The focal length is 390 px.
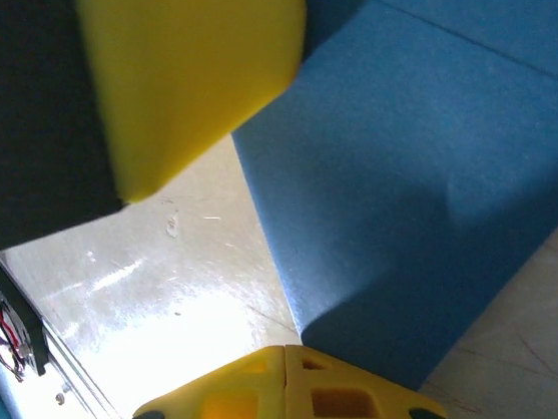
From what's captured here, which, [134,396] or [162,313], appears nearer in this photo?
[162,313]

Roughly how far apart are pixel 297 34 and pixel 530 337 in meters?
0.061

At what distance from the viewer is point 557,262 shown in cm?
5.5

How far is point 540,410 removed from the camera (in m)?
0.063

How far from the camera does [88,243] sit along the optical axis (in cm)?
17.6

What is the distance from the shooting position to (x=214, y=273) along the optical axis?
0.114 metres

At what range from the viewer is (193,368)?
5.64 inches

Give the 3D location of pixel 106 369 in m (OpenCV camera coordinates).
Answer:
(-0.098, 0.091, 0.219)

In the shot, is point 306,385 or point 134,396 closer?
point 306,385

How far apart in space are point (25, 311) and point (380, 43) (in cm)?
34.0

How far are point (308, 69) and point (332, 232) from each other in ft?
0.102

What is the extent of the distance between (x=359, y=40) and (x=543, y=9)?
0.025m

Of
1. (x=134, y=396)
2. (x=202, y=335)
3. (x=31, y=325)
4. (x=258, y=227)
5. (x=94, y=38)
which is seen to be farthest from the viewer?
(x=31, y=325)

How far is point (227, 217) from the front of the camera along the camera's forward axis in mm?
102

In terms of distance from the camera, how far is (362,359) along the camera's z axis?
8.3cm

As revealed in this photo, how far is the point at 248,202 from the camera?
0.312 feet

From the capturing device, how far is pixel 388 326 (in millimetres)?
76

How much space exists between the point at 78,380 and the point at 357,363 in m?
0.262

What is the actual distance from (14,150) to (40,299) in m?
0.273

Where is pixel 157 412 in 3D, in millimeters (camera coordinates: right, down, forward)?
(-20, 33, 63)

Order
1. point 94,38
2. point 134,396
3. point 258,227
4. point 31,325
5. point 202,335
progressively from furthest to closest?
point 31,325, point 134,396, point 202,335, point 258,227, point 94,38

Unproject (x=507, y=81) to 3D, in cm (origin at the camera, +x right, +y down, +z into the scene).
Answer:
(3.0, -1.7, 5.2)

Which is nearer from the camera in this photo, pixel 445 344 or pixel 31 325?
pixel 445 344
